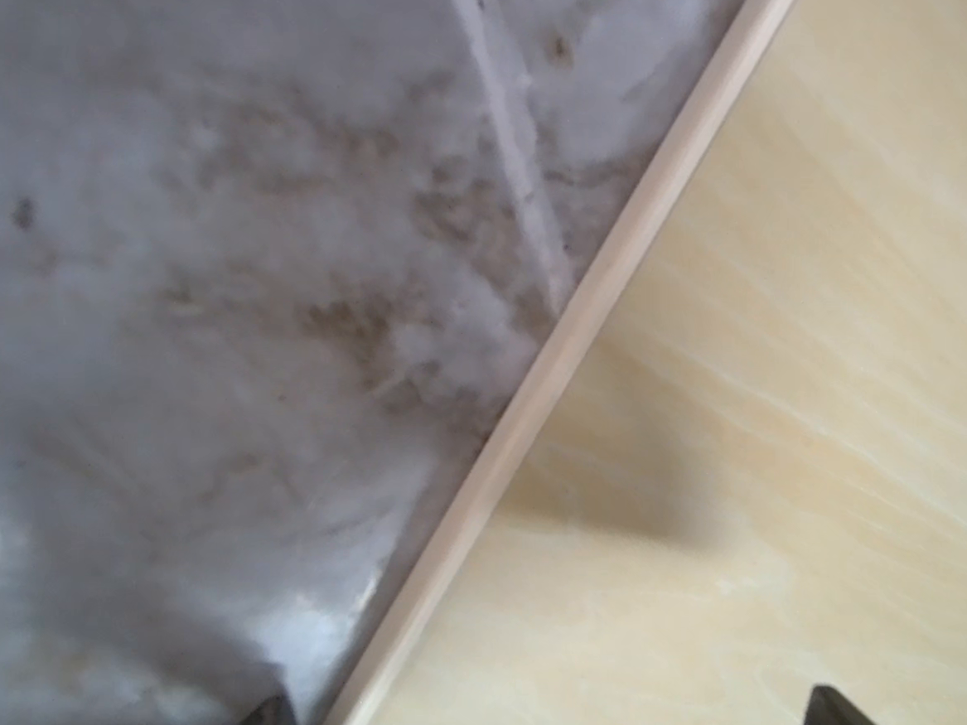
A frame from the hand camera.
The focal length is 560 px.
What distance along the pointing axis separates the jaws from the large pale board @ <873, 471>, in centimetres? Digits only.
5.5

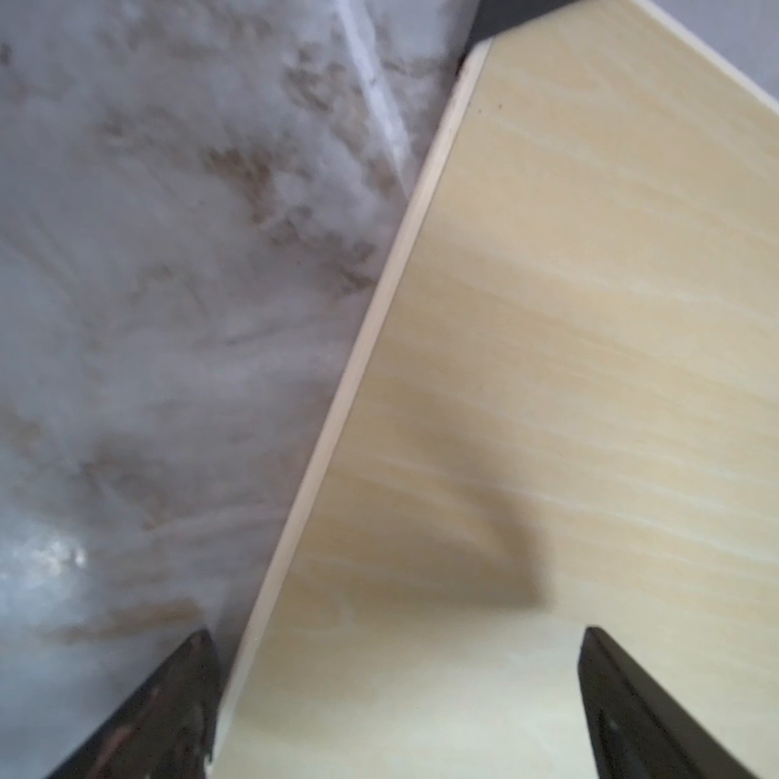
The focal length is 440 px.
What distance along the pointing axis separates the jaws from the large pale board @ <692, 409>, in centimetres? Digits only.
3.6

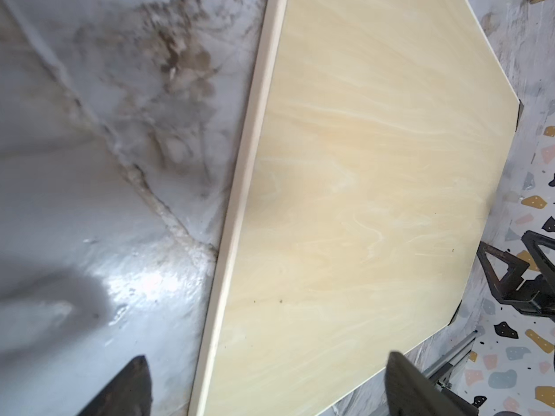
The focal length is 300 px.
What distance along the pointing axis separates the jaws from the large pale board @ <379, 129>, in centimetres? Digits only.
12.5

